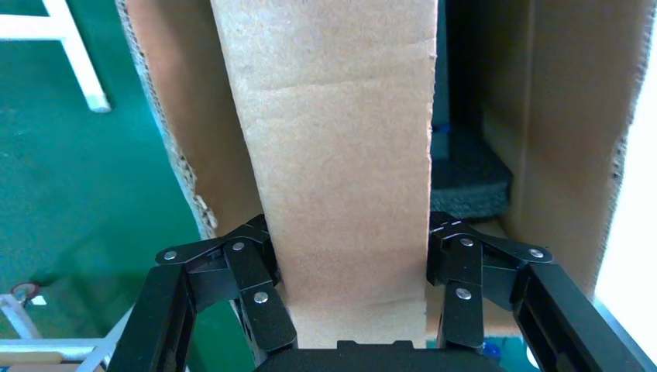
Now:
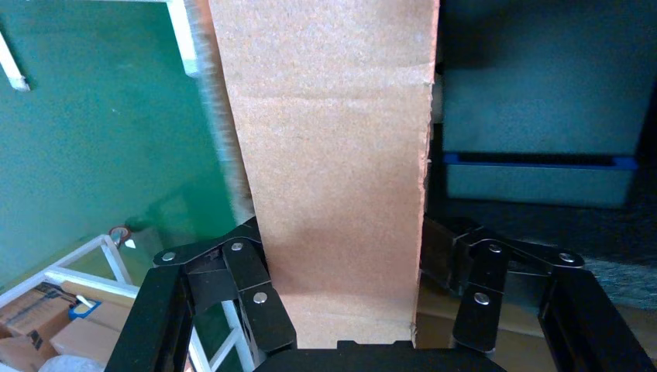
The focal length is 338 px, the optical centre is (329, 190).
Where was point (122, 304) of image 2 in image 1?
[37, 361]
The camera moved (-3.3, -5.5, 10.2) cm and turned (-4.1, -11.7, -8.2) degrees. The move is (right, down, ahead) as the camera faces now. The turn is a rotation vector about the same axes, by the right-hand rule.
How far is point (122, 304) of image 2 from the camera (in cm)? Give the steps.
Match in image 1: (37, 361)
Lens distortion: small
Without the rotation = (37, 361) rotated by (4.1, 11.7, 8.2) degrees = (131, 279)
Parallax in y = 279 - 304 = -25 px
Pixels from centre = 279 - 190 = 89 px
Depth = (focal length * move down - pixels from centre * move ahead) / parallax = (338 * (-5.5) - 89 * 10.2) / (-25) = (-1859 - 907.8) / (-25) = -2766.8 / (-25) = 110.7 cm
